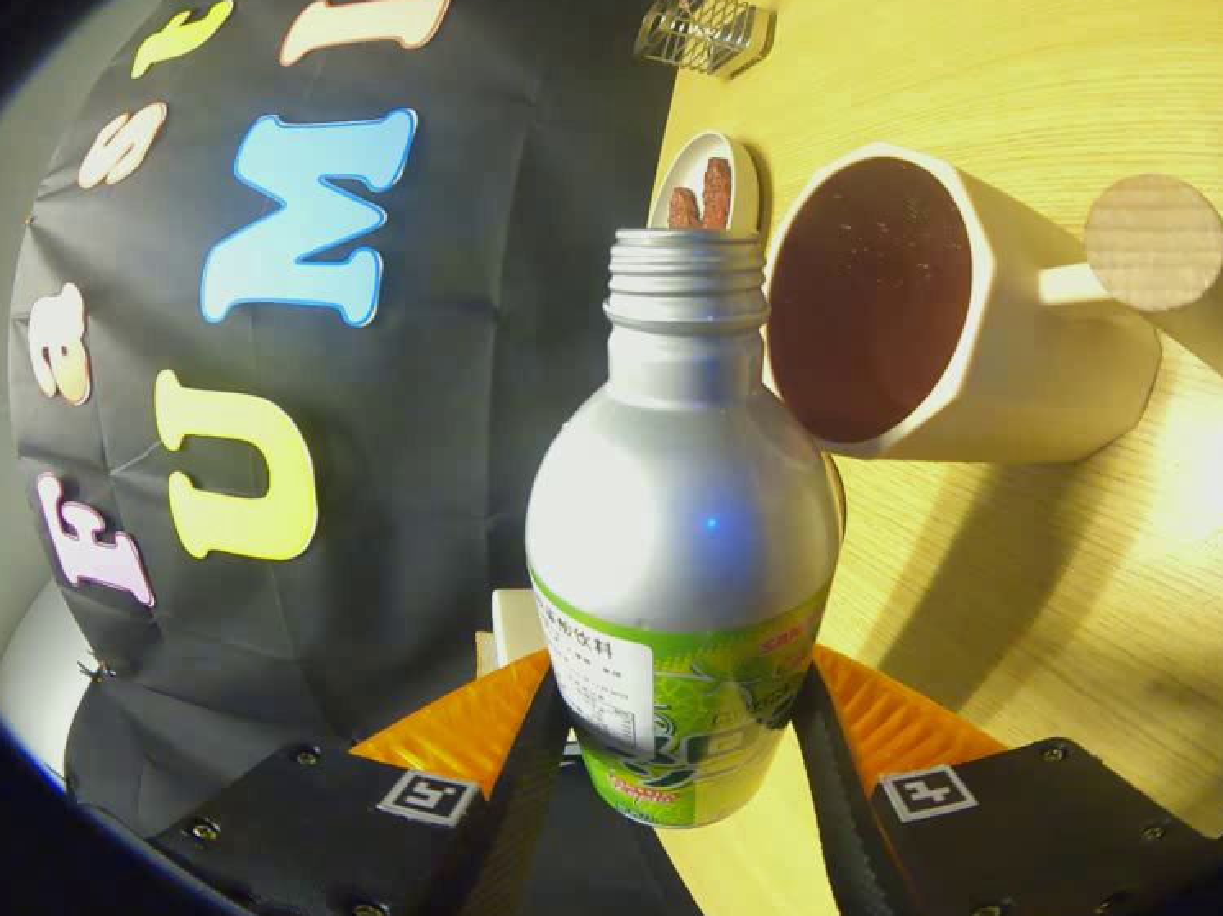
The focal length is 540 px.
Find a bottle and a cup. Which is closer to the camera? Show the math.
Bottle: pixel (686, 516), depth: about 8.4 cm
Cup: pixel (897, 349), depth: about 15.2 cm
Depths: 8.4 < 15.2
Closer to the camera: bottle
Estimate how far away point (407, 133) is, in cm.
53.1
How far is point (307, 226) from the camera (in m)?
0.522
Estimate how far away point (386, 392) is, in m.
0.610
